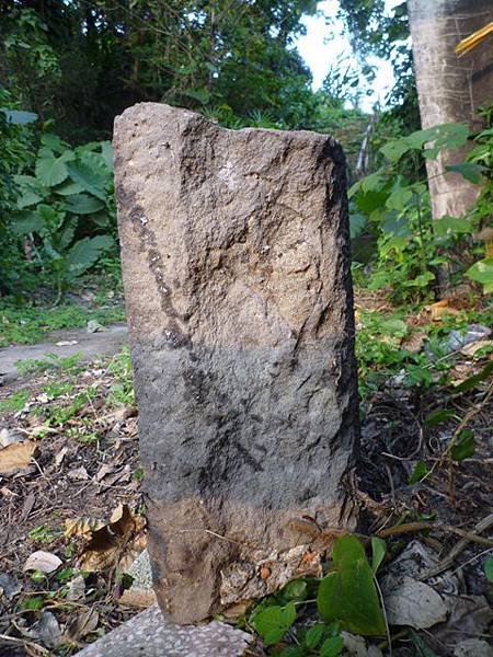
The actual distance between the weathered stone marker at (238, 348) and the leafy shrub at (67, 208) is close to 388.0 cm.
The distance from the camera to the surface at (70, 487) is 152.2 cm.
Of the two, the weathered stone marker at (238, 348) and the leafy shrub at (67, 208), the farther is the leafy shrub.
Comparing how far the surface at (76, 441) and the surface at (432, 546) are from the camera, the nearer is the surface at (432, 546).
